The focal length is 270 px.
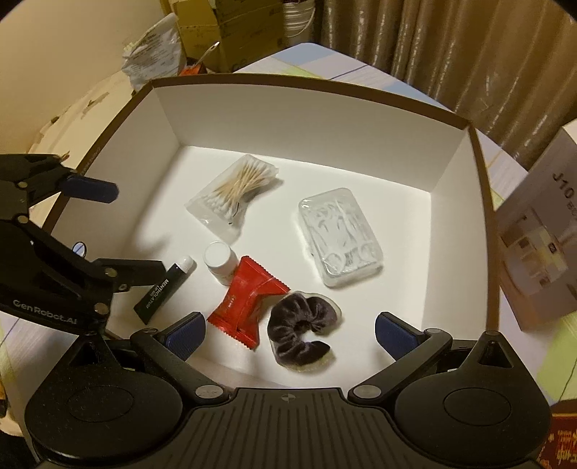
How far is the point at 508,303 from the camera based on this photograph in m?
0.219

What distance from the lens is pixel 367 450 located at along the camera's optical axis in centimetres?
3.9

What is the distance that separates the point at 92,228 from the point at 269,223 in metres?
0.189

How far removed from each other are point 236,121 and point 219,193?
0.085 metres

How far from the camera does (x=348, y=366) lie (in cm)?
22.0

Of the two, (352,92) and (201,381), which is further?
(352,92)

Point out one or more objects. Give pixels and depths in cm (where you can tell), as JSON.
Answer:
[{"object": "humidifier box", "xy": [541, 248]}, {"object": "green lip-balm tube", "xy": [164, 290], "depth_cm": 24.9}, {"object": "dark scrunchie", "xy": [301, 330]}, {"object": "red packet", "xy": [249, 299], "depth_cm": 22.3}, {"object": "white bottle", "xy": [220, 261], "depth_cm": 21.9}, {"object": "clear floss-pick case", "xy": [339, 235]}]

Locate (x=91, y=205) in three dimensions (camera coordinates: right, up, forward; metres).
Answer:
(-0.190, 0.045, 0.214)

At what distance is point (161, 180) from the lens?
0.314m

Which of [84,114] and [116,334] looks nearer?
[116,334]

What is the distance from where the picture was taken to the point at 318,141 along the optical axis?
0.273 m

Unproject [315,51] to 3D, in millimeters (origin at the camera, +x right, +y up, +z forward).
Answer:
(65, 415, 446)

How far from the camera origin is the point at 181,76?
229 millimetres

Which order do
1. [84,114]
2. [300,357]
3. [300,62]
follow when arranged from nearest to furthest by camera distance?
[300,357] → [300,62] → [84,114]

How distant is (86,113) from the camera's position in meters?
0.952

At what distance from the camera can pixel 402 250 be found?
26.0cm

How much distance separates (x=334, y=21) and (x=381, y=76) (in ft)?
3.558

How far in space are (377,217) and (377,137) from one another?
8.5 cm
